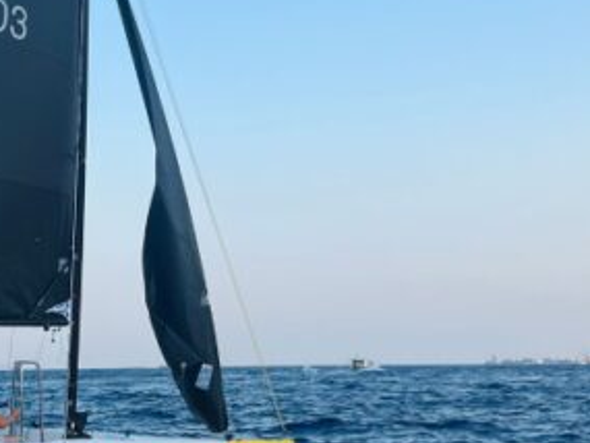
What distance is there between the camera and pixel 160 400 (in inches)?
2073

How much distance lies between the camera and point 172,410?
1632 inches

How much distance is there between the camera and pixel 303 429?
29.6 metres

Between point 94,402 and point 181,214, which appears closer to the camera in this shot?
point 181,214

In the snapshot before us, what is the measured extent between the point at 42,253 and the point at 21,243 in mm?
339

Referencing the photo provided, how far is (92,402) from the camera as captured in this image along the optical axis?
5085 centimetres

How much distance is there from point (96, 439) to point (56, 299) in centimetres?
199

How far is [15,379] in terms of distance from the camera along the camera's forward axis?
14090 mm

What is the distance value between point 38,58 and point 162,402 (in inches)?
1469

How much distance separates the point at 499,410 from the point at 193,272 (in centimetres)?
2724

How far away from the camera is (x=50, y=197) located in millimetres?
14437

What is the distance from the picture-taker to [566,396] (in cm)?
5294

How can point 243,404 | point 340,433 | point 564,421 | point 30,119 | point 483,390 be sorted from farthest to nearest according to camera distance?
point 483,390, point 243,404, point 564,421, point 340,433, point 30,119

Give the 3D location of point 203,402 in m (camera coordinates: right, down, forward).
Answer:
(-1.28, 2.54, 14.70)

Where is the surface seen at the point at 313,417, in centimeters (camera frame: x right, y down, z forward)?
(60, 657, 3553)

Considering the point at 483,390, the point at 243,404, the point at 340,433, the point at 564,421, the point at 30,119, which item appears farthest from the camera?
the point at 483,390

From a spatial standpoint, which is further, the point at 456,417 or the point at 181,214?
the point at 456,417

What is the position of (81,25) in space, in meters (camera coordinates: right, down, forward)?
(-3.07, -2.82, 14.89)

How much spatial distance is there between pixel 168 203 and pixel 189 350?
208cm

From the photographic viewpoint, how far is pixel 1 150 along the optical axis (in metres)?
13.9

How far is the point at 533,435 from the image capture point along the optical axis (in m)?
27.6

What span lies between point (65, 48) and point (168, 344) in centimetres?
443
